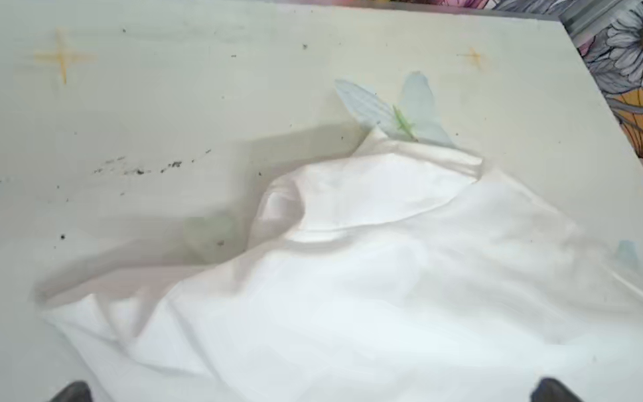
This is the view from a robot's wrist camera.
farther one between the point at (34, 255) and the point at (427, 351)	The point at (427, 351)
farther one between the point at (197, 66) and the point at (46, 99)	The point at (197, 66)
farther one between the point at (308, 90) and the point at (237, 286)	The point at (308, 90)
distance from camera to the point at (476, 268)	32.0 centimetres
measured distance the point at (476, 268) to the point at (46, 99)	29.1 centimetres
the point at (197, 66)–the point at (308, 90) distance	8.4 centimetres
